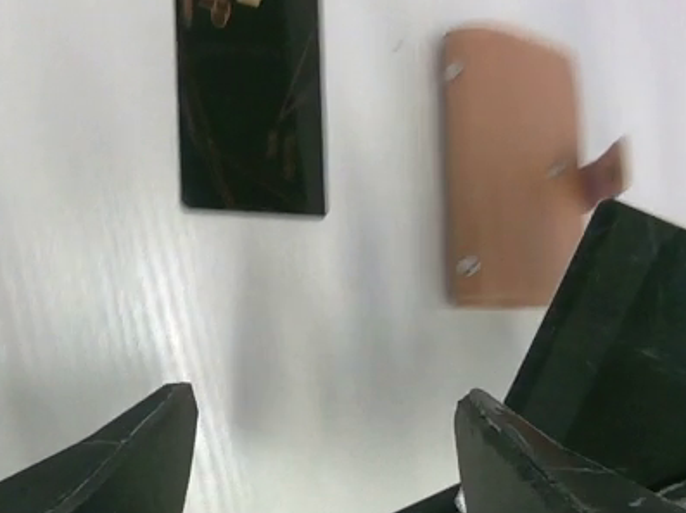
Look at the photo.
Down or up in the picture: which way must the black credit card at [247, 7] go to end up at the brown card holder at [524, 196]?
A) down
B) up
A
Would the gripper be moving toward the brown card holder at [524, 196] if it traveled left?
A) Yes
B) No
B
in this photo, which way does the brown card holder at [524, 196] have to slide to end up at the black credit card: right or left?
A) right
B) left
B
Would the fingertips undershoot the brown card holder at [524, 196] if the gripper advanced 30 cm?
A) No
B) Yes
A
